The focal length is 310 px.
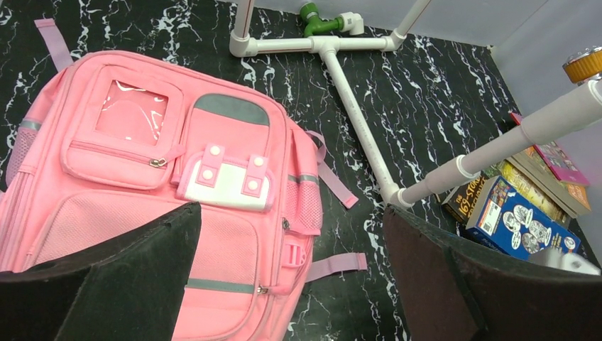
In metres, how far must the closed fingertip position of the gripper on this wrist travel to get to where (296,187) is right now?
0.30

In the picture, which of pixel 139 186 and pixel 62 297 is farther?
pixel 139 186

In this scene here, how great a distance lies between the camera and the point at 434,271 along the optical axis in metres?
0.09

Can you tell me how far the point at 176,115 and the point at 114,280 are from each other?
0.36 metres

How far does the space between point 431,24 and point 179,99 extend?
2.279 ft

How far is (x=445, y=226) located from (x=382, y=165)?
167mm

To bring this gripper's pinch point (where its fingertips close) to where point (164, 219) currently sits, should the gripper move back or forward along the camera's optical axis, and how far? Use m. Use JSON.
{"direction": "back", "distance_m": 0.033}

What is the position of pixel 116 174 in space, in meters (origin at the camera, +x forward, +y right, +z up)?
(0.343, -0.201, -0.001)

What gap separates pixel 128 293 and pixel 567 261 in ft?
1.10

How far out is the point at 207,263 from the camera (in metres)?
0.34

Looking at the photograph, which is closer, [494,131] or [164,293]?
[164,293]

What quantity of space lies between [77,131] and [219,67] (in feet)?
0.95

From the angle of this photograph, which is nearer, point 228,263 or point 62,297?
point 62,297

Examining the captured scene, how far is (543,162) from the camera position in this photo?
0.66 metres

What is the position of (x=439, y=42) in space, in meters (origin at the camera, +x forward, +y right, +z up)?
(0.815, 0.387, 0.350)

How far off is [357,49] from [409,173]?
305 mm

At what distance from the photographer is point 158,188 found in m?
0.37

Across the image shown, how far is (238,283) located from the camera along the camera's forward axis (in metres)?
0.35

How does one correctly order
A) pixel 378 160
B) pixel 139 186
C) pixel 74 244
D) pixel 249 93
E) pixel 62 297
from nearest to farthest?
pixel 62 297 → pixel 74 244 → pixel 139 186 → pixel 249 93 → pixel 378 160

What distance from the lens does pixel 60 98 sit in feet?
1.16

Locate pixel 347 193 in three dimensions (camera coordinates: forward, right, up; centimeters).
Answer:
(52.8, 8.9, -3.4)

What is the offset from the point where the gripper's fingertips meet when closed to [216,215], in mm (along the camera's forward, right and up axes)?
(224, -93, -34)

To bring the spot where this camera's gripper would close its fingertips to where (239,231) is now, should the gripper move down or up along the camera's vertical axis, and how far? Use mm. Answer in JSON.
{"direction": "down", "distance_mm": 54}

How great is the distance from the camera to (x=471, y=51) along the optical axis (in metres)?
0.85

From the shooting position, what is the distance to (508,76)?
874 millimetres

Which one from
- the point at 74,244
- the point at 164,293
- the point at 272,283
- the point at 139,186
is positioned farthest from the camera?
the point at 272,283

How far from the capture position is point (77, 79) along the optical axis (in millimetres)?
365
